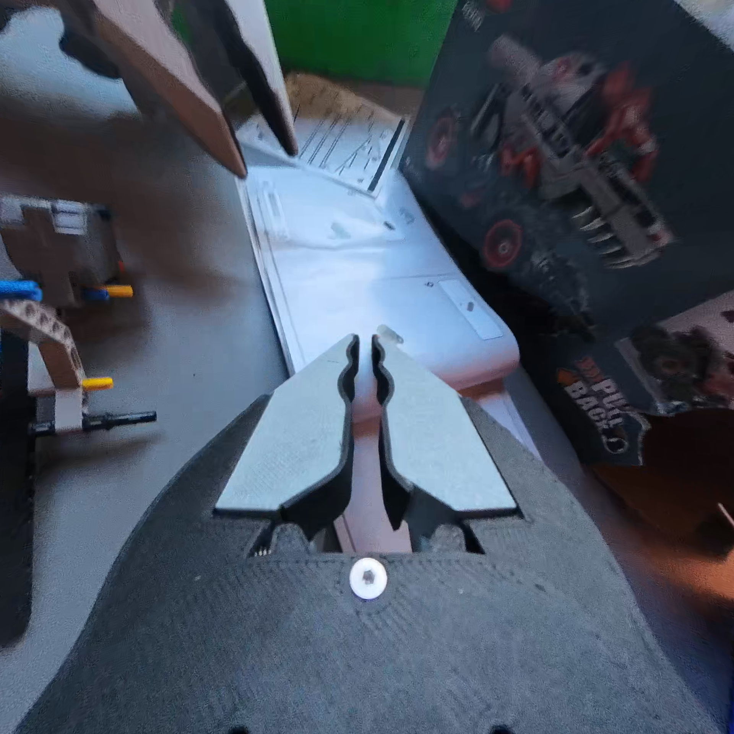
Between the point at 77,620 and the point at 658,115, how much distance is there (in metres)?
0.29

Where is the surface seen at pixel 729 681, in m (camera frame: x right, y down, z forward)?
(0.193, 0.168, 0.164)

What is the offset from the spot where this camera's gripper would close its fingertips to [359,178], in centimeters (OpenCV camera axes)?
(-0.5, -13.3, 8.7)

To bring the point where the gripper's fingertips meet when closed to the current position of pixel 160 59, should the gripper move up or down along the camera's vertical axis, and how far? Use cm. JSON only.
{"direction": "up", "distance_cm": 10.4}

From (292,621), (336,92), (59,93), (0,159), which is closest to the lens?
(292,621)

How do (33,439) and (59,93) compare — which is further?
(59,93)

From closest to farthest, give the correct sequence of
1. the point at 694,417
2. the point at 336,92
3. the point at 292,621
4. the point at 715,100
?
the point at 292,621, the point at 715,100, the point at 694,417, the point at 336,92

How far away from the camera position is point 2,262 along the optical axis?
0.502ft

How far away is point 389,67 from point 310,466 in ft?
1.21

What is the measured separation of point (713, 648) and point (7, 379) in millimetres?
362

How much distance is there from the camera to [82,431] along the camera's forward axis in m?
0.12

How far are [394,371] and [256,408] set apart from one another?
1.83 inches

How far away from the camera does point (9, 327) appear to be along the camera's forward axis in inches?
3.76

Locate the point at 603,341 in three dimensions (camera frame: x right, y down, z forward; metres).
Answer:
(0.122, -0.013, 0.159)

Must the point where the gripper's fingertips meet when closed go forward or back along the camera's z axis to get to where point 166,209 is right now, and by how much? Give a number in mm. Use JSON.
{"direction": "forward", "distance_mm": 35}

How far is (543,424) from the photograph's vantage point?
7.77 inches

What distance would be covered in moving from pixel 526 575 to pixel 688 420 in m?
0.15

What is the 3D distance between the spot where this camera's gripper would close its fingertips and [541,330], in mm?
114

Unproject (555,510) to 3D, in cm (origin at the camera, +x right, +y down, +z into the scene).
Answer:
(3.9, 3.0, 6.4)

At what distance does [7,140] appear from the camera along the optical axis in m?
0.18

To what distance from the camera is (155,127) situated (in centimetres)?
20.9

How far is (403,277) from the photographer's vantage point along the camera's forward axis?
0.674ft

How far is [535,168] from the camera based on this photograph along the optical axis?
0.16 metres

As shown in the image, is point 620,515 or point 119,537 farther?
point 620,515

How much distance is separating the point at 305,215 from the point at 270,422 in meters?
0.17

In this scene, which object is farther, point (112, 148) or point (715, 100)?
point (112, 148)

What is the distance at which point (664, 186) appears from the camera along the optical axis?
0.12 meters
